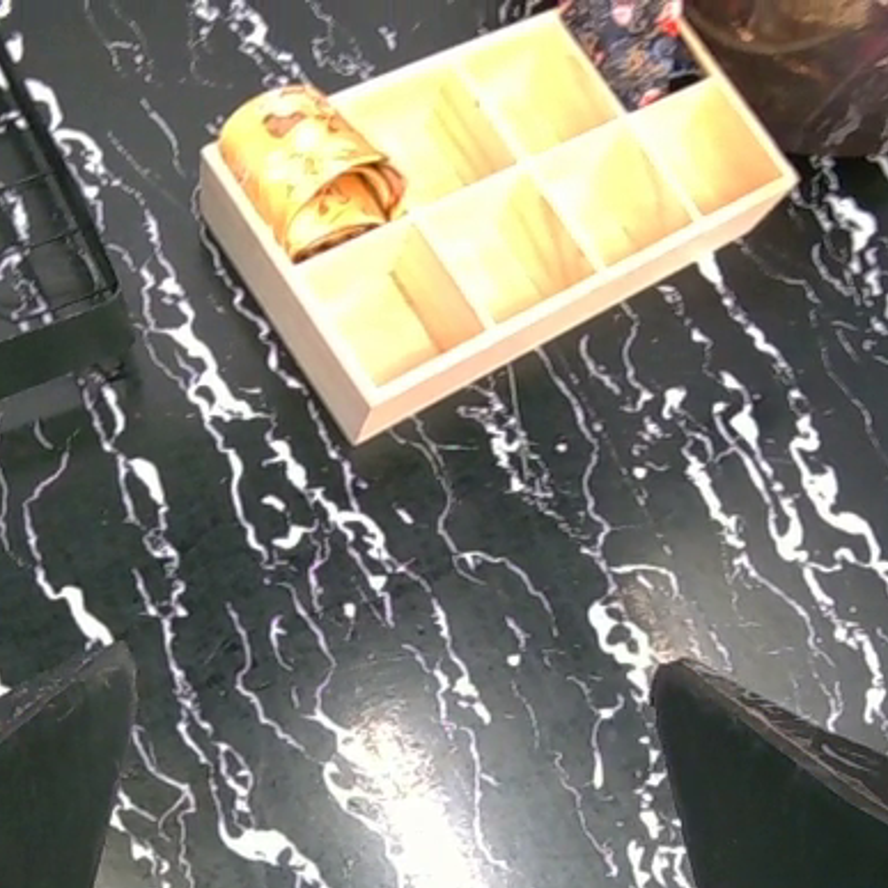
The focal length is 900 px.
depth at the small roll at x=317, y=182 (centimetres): 41.6
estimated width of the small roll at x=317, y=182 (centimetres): 6.2
